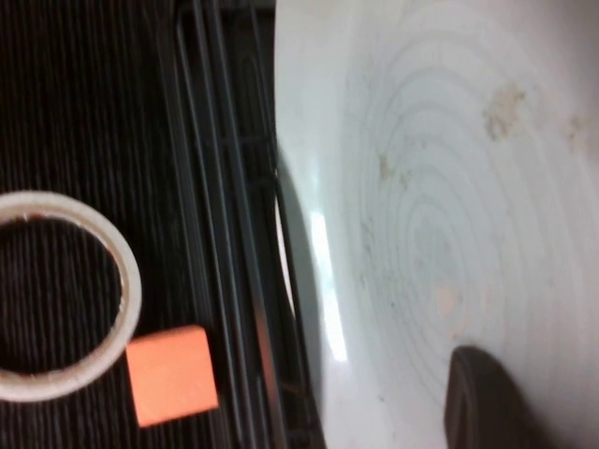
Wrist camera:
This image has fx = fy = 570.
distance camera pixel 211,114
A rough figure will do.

around 29 centimetres

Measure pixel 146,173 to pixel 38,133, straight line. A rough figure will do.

around 5 centimetres

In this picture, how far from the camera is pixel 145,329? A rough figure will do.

around 29 centimetres

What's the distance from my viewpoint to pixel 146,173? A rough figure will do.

around 30 centimetres

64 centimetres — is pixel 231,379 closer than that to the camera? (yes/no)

yes

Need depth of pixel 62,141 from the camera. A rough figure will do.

around 29 centimetres

